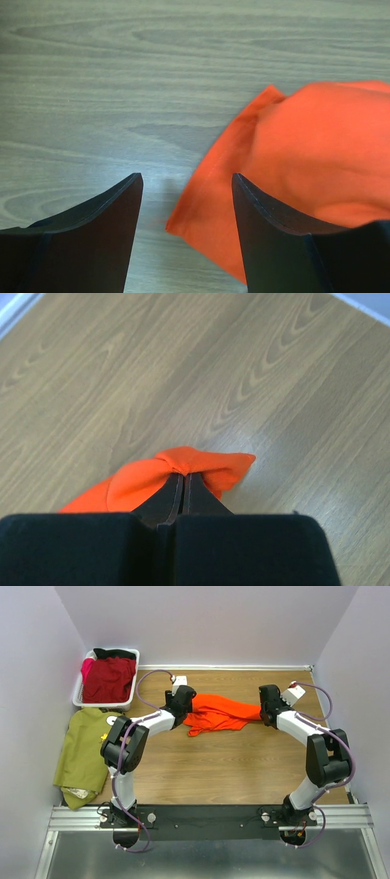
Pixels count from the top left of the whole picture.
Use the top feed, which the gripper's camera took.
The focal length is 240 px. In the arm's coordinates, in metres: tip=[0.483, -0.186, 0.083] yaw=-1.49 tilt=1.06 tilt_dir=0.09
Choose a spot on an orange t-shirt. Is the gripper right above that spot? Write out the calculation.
Orange t-shirt: at (305, 164)
Where the gripper would land: (189, 183)
Gap right in the picture: about 0.083 m
Gap up in the picture: about 0.011 m
Picture right, in the arm's axes = (cos(yaw), sin(yaw)) = (cos(-1.49), sin(-1.49)) = (0.081, -0.997)
Picture up, in the arm's axes = (-sin(yaw), cos(yaw)) = (0.997, 0.081)
Move = gap right * picture right + gap up * picture up = 0.083 * (0.081, -0.997) + 0.011 * (0.997, 0.081) = (0.018, -0.082) m
New position = tip + move = (0.483, -0.186) + (0.018, -0.082) = (0.501, -0.268) m
Length of the move = sqrt(0.018^2 + (-0.082)^2) = 0.084 m
Lined up (within 0.02 m)? 0.084 >= 0.02, so no
